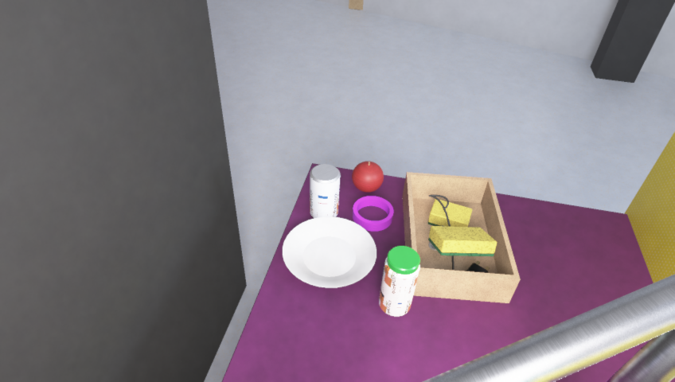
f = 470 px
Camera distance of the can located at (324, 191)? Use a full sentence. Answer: In this image, the depth of the can located at (324, 191) is roughly 39.9 inches.
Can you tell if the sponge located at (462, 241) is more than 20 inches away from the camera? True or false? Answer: true
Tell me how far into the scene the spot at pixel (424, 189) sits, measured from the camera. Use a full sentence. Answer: Relative to the camera, the spot at pixel (424, 189) sits at a depth of 44.4 inches.
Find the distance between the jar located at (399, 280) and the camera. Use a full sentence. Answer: From where the picture was taken, the jar located at (399, 280) is about 32.1 inches away.
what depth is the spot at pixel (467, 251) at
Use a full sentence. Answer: The estimated depth of the spot at pixel (467, 251) from the camera is 36.4 inches.
